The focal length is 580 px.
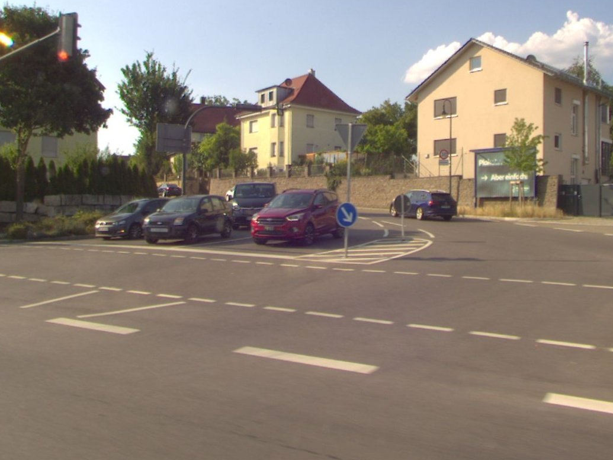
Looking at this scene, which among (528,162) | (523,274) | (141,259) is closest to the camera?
(523,274)

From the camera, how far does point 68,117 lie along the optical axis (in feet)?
78.1

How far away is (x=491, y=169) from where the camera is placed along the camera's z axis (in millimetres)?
33670

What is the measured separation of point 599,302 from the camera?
8515 millimetres

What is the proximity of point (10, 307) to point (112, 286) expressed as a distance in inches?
80.7

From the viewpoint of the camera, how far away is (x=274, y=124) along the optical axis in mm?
57708

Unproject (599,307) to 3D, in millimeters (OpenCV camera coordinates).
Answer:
(4018, 1017, 8107)

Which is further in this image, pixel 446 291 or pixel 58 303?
pixel 446 291

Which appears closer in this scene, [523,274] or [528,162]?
[523,274]

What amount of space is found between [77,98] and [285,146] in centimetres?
3352

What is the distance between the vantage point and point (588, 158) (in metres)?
40.9

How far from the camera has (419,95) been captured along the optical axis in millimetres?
43114

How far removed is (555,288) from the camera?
31.8ft

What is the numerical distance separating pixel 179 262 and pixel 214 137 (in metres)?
66.0

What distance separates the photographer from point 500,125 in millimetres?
38414

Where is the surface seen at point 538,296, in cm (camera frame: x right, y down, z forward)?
(355, 96, 900)

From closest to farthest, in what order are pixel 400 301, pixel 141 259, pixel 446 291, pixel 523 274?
pixel 400 301, pixel 446 291, pixel 523 274, pixel 141 259

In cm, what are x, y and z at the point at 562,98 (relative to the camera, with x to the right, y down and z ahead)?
(1680, -835, 3802)

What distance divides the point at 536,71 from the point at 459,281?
30.5 meters

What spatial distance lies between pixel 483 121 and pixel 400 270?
30.1 meters

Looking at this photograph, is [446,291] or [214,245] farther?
[214,245]

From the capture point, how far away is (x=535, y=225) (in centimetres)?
2571

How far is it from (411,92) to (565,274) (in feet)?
110
